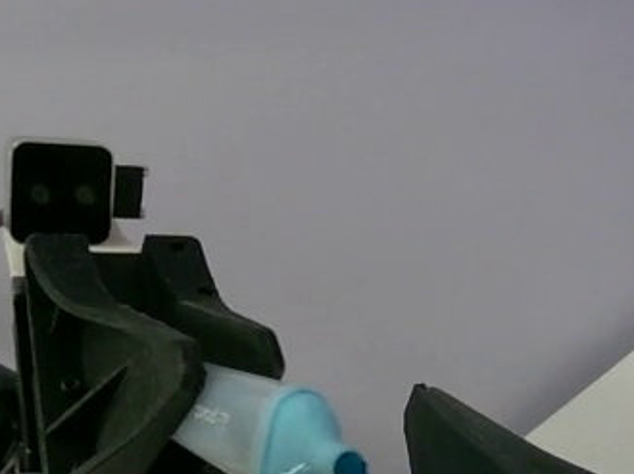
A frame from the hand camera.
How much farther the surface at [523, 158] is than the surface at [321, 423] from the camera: 17.5 inches.
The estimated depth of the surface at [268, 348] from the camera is 7.4 inches.
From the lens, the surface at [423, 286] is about 24.3 inches away.
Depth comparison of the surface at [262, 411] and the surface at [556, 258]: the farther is the surface at [556, 258].
